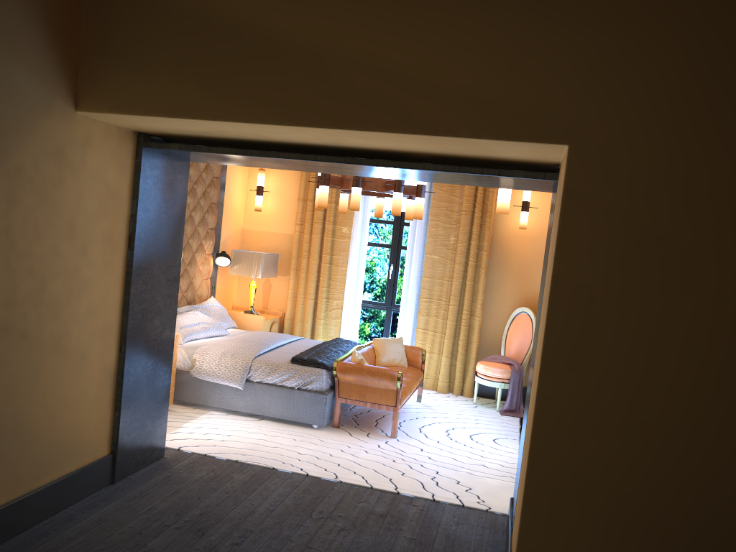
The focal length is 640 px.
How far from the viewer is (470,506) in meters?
4.27

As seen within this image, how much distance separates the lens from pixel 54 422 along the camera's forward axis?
3470 mm

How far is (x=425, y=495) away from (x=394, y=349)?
257 centimetres

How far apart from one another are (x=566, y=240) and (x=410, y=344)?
5003 mm

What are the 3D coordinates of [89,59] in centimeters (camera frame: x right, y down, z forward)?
(-144, -119, 330)

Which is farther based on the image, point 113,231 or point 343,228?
point 343,228

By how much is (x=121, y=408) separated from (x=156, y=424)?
0.48m

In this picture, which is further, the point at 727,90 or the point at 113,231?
the point at 113,231

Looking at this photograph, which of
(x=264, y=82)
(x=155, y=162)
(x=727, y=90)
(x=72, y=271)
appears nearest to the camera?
(x=727, y=90)

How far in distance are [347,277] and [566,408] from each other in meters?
5.19

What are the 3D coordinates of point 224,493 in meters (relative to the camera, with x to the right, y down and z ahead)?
(-0.92, 1.30, 4.07)

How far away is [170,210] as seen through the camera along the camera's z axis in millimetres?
4261

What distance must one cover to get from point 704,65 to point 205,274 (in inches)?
226

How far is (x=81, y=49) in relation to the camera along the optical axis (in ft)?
10.9

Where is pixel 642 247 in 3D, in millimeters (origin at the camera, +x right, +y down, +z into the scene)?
(1176, -179, 2725)

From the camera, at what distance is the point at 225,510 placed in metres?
3.82

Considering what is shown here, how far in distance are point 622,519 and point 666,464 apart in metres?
0.31

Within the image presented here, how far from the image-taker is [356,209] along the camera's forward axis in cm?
547

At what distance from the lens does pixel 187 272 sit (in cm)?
689

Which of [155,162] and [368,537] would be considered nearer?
[368,537]

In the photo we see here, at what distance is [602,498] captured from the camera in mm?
2810

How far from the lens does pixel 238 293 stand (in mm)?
8359

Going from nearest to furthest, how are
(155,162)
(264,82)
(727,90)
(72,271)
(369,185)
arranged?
(727,90) < (264,82) < (72,271) < (155,162) < (369,185)
